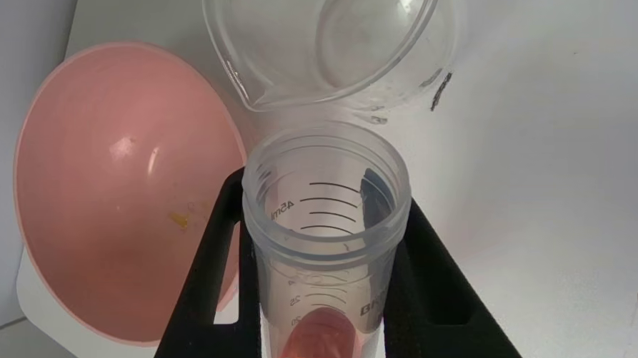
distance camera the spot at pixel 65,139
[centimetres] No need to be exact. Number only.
25
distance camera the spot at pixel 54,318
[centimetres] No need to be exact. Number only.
34
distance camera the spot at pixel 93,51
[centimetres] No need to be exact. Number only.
21
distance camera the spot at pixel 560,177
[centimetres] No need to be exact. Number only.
23
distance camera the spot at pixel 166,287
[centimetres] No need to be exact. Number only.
27
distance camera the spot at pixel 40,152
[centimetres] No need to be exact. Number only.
24
